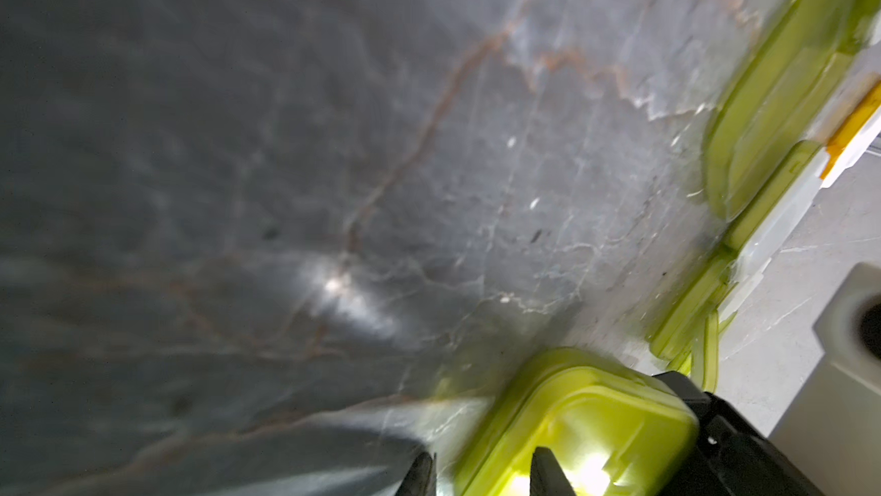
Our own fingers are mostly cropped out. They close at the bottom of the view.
**Do you know how far the fingertips are from the lid at (815, 12)? Tell me briefly.**
About 5.9 in straight-line.

